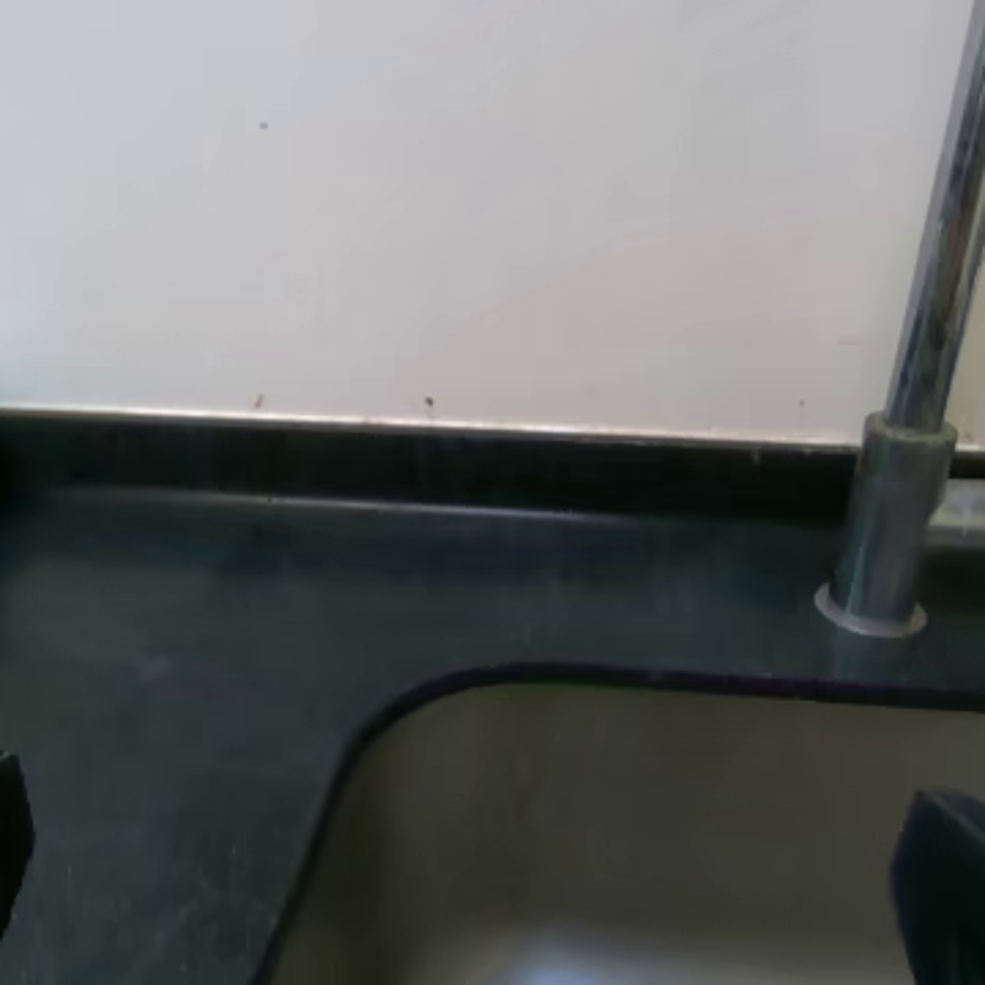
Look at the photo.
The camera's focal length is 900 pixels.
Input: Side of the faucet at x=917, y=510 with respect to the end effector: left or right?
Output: Right.
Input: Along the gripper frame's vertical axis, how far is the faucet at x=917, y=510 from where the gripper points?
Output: Down by 10.9 cm.
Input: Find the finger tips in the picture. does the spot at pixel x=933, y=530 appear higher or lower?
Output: Higher.
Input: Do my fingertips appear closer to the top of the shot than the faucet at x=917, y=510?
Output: No.
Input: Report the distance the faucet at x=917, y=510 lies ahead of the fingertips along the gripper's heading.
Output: 27.0 cm.
